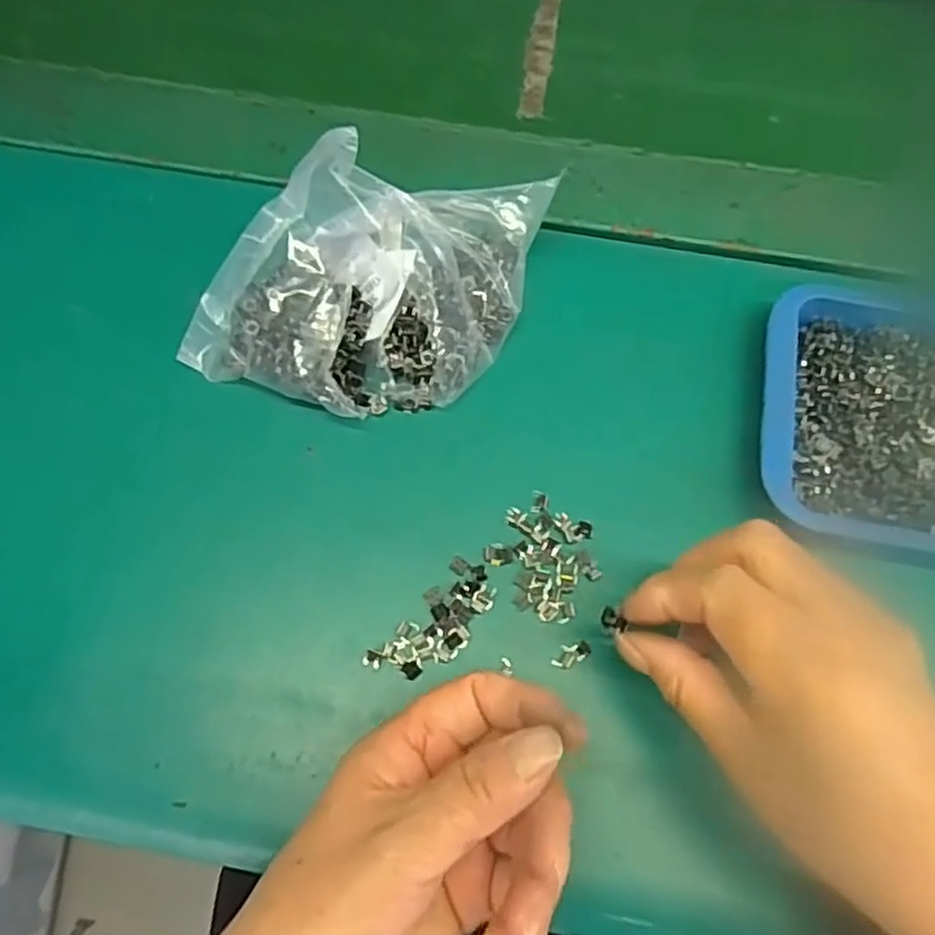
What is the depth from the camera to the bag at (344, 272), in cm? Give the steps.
Edge pixels: (234, 244), (515, 322)
True size across the view ≈ 13.0 cm
Size in the image = sqrt((515 - 234)^2 + (322 - 244)^2) = 292 px
Focal length ≈ 740 px
Distance = focal length * true size / size in the image = 740 * 13.0 / 292 = 32.9 cm
